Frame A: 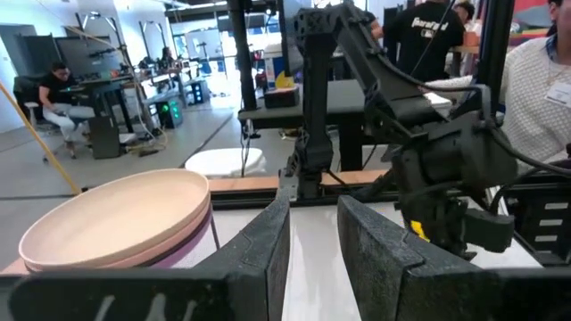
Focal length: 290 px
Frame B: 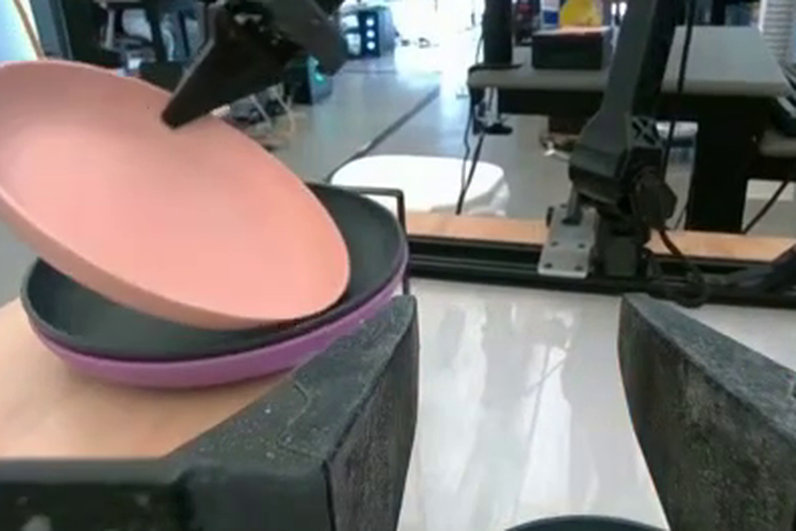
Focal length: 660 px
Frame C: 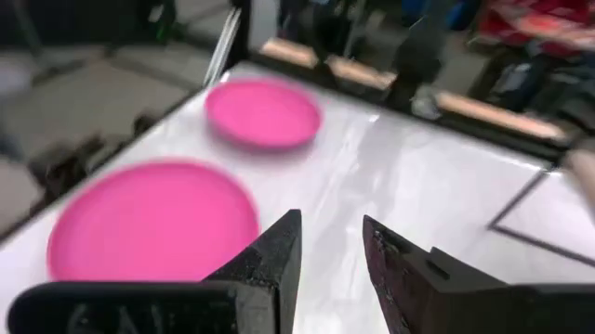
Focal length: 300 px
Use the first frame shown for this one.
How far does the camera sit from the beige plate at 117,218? 35.2 cm
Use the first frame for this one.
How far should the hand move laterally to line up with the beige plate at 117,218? 22.0 cm left
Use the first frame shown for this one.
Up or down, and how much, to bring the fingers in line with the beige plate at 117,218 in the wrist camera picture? 12.9 cm down
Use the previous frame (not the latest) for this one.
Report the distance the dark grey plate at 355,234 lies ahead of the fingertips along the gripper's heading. 25.8 cm
